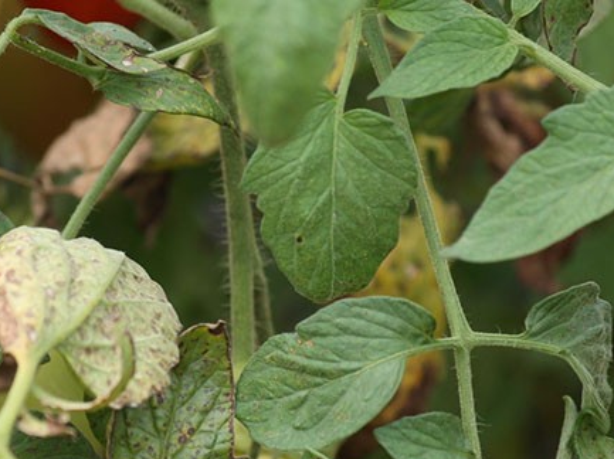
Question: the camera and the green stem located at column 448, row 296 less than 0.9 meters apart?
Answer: yes

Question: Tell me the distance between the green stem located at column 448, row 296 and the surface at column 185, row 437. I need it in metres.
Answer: The vector from the green stem located at column 448, row 296 to the surface at column 185, row 437 has a length of 0.062 meters.

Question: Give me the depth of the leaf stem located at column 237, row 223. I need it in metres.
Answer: The camera sees the leaf stem located at column 237, row 223 at a depth of 0.502 meters.

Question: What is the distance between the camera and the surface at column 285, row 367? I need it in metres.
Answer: The camera is separated from the surface at column 285, row 367 by 0.435 meters.

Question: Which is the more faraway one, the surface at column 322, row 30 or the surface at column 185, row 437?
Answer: In terms of distance to the camera, between the surface at column 322, row 30 and the surface at column 185, row 437 the larger belongs to the surface at column 185, row 437.

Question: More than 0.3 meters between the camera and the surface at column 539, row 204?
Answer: yes

